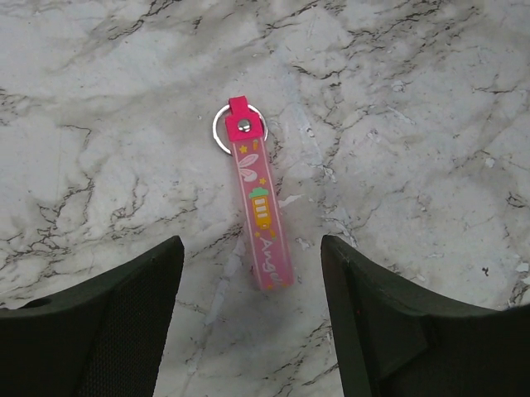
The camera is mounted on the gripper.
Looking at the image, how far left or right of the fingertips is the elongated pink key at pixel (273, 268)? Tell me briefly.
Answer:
10 millimetres to the right, more or less.
